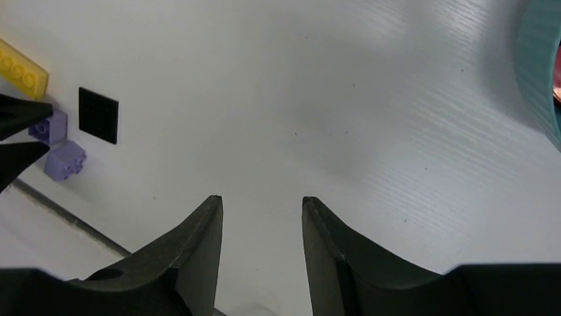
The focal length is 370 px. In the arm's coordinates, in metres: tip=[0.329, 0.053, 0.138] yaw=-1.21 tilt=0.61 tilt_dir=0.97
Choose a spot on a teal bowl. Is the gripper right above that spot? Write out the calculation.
Teal bowl: pixel (538, 38)
Spot straight below the gripper: (337, 111)
Offset right in the picture ≈ 0.107 m
Offset up in the picture ≈ 0.061 m
Picture right, in the arm's axes = (cos(yaw), sin(yaw)) = (cos(-1.21), sin(-1.21)) = (0.353, -0.936)
Picture up, in the arm's axes = (-sin(yaw), cos(yaw)) = (0.936, 0.353)
Move = offset right · picture right + offset up · picture up = 0.107 · (0.353, -0.936) + 0.061 · (0.936, 0.353) = (0.095, -0.079) m
Goal = tip + move = (0.329, 0.053) + (0.095, -0.079) = (0.424, -0.026) m
Distance to move = √(0.095² + (-0.079)²) = 0.124 m
Lined up (within 0.02 m)? 0.124 ≥ 0.02, so no
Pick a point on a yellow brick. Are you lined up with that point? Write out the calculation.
Yellow brick: pixel (19, 69)
Spot straight below the gripper: (337, 111)
Offset right in the picture ≈ -0.326 m
Offset up in the picture ≈ 0.019 m
Picture right, in the arm's axes = (cos(yaw), sin(yaw)) = (cos(-1.21), sin(-1.21)) = (0.353, -0.936)
Picture up, in the arm's axes = (-sin(yaw), cos(yaw)) = (0.936, 0.353)
Move = offset right · picture right + offset up · picture up = -0.326 · (0.353, -0.936) + 0.019 · (0.936, 0.353) = (-0.097, 0.312) m
Goal = tip + move = (0.329, 0.053) + (-0.097, 0.312) = (0.232, 0.365) m
Distance to move = √((-0.097)² + 0.312²) = 0.327 m
Lined up (within 0.02 m)? 0.327 ≥ 0.02, so no
